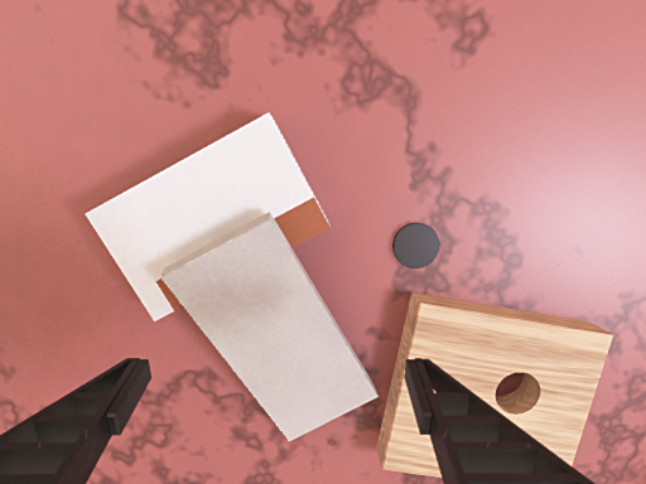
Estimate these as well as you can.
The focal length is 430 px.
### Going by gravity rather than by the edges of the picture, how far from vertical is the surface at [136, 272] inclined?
90 deg

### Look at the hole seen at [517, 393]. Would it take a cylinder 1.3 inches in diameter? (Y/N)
N

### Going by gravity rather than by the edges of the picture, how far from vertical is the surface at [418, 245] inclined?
90 deg

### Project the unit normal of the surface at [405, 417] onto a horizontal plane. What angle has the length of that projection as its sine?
0 deg

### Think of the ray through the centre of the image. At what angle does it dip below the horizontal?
79 deg

